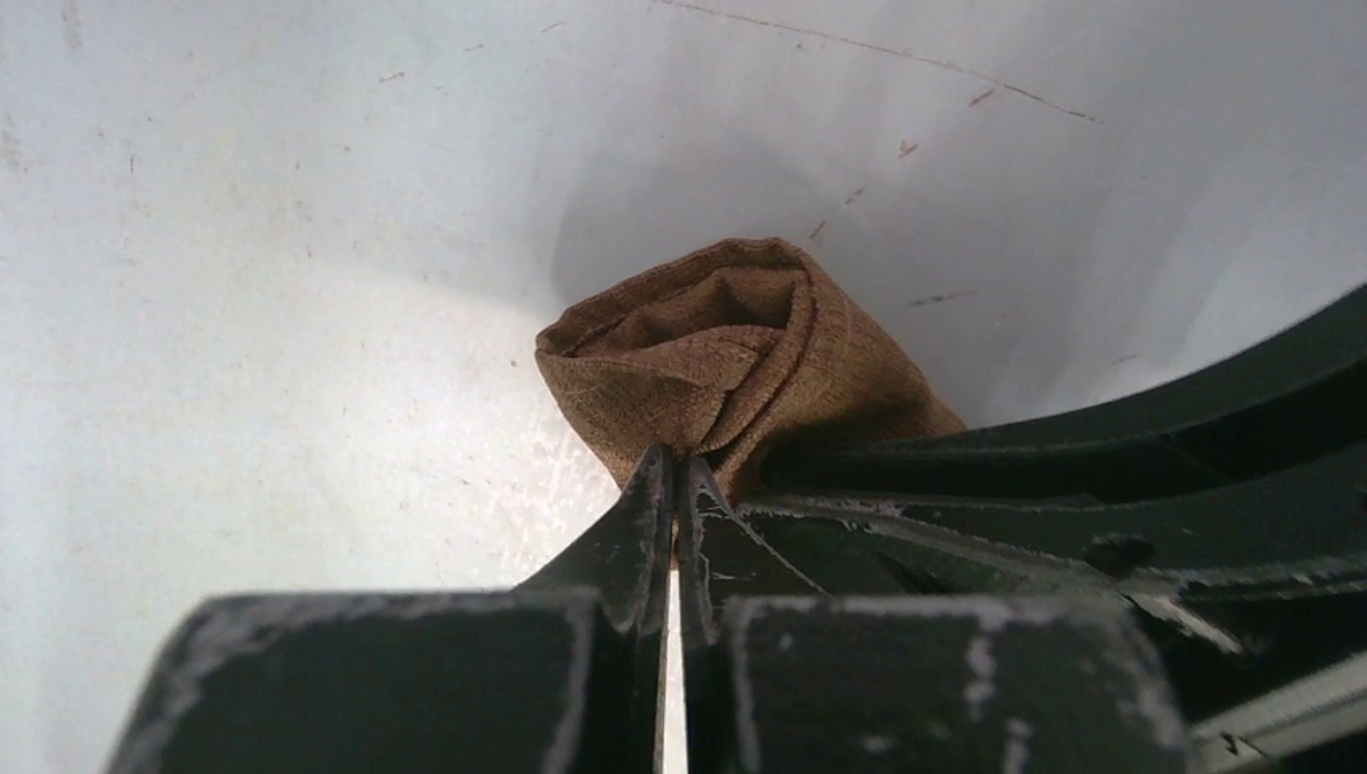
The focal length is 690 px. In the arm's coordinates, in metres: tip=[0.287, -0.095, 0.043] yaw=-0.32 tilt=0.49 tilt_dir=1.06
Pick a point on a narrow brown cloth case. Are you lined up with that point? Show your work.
Narrow brown cloth case: at (724, 358)
Where the gripper would land: (667, 408)
Offset right in the picture ~ 0.010 m
Offset up in the picture ~ 0.025 m
Picture right, in the arm's axes = (cos(yaw), sin(yaw)) = (cos(-0.32), sin(-0.32)) = (0.949, -0.315)
Picture up, in the arm's axes = (-sin(yaw), cos(yaw)) = (0.315, 0.949)
Move = offset right * picture right + offset up * picture up = 0.010 * (0.949, -0.315) + 0.025 * (0.315, 0.949) = (0.017, 0.021) m
New position = tip + move = (0.287, -0.095) + (0.017, 0.021) = (0.304, -0.074) m
Distance to move = sqrt(0.017**2 + 0.021**2) = 0.027 m
Lined up (within 0.02 m)? 0.027 >= 0.02, so no
